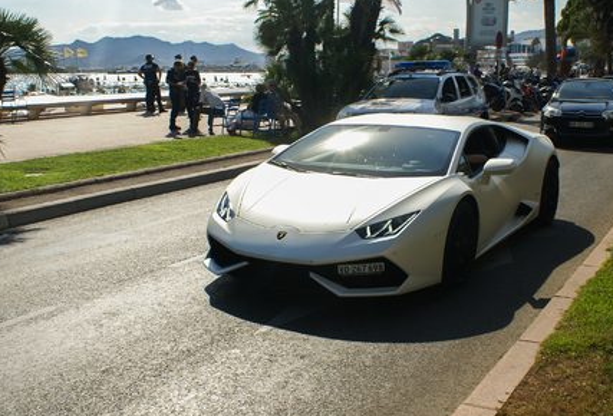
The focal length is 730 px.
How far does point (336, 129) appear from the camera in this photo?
7.18m

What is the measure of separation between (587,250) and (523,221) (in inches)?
27.2

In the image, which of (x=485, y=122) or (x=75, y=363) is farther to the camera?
(x=485, y=122)

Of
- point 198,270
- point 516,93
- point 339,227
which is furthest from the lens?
point 516,93

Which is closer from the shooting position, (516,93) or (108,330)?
(108,330)

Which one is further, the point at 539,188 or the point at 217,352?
the point at 539,188

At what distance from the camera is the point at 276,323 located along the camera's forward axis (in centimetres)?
526

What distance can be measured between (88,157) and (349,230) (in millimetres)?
10015

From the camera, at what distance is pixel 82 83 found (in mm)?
55548

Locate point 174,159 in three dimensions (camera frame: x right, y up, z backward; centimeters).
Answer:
(-247, 90, -1382)

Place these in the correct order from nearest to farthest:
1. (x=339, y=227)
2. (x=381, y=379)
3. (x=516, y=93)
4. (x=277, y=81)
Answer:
1. (x=381, y=379)
2. (x=339, y=227)
3. (x=277, y=81)
4. (x=516, y=93)

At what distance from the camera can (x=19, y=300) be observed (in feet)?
19.9

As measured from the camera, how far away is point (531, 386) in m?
3.86

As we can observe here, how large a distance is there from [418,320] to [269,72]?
612 inches

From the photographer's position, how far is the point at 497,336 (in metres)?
4.98

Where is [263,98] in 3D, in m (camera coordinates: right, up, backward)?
(-1.13, 2.89, -19.26)

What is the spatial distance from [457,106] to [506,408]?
1227 centimetres

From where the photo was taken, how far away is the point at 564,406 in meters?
3.57

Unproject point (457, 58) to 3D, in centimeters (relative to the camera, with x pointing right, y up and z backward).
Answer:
(715, 711, -3425)

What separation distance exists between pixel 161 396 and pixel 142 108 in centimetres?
2613

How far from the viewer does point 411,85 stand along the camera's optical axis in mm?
15726

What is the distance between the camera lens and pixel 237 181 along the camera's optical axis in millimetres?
6390

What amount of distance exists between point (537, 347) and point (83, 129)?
59.1ft
